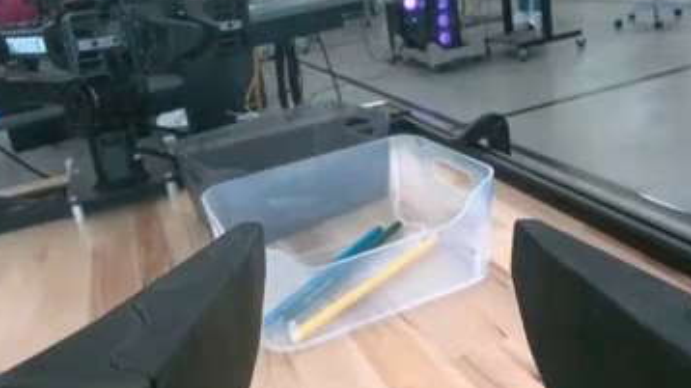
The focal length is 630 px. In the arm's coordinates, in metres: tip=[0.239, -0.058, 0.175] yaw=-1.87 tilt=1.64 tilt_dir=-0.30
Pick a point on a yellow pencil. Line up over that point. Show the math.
Yellow pencil: at (369, 284)
Going straight down, the gripper lands: below the image
Offset right in the image ~ -0.002 m
Offset up in the image ~ 0.277 m
Image right, in the arm's axes = (cos(yaw), sin(yaw)) = (cos(-1.87), sin(-1.87)) = (-0.295, -0.956)
Image up, in the arm's axes = (-sin(yaw), cos(yaw)) = (0.956, -0.295)
Move = offset right * image right + offset up * image up = -0.002 * (-0.295, -0.956) + 0.277 * (0.956, -0.295) = (0.265, -0.080) m
Goal = tip + move = (0.239, -0.058) + (0.265, -0.080) = (0.504, -0.138) m
Distance to move = sqrt(0.265**2 + (-0.080)**2) = 0.277 m
Lined up before the move (within 0.02 m)? 0.277 >= 0.02, so no
